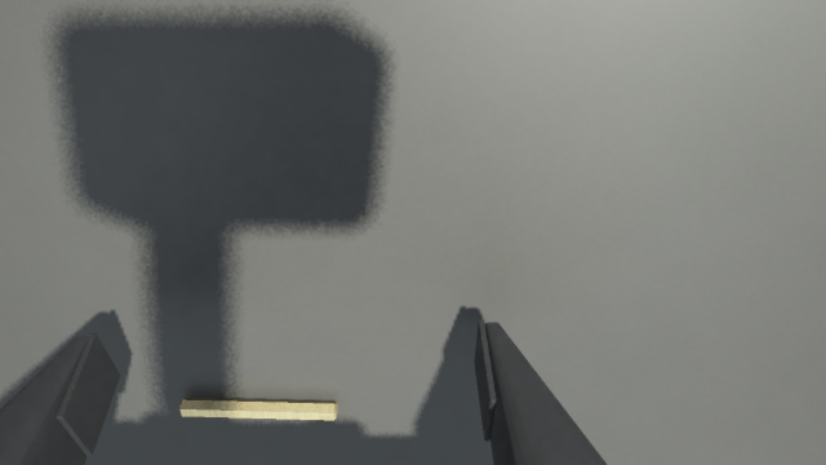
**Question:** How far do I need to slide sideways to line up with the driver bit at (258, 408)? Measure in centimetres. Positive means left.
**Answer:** 1.1

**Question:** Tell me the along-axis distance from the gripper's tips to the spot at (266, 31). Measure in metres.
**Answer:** 0.023

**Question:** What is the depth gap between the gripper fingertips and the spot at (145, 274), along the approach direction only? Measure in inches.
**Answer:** 0.6

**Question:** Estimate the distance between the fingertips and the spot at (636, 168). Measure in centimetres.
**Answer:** 6.5

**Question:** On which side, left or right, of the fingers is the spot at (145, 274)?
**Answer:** left

